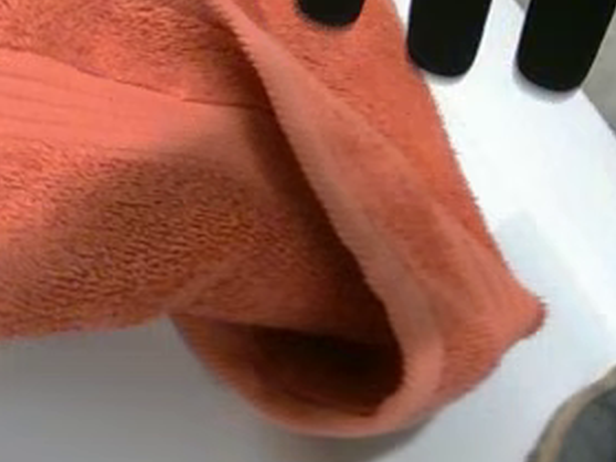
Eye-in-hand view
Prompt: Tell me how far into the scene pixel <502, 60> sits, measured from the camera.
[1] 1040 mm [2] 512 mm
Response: 2

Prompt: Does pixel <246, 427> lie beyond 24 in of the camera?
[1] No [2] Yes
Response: 1

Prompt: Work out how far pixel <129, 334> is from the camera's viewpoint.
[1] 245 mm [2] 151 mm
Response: 1

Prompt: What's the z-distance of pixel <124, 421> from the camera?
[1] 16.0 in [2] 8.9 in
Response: 2

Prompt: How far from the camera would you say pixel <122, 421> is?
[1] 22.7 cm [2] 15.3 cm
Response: 1

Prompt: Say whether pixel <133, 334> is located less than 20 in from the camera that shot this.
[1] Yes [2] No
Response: 1

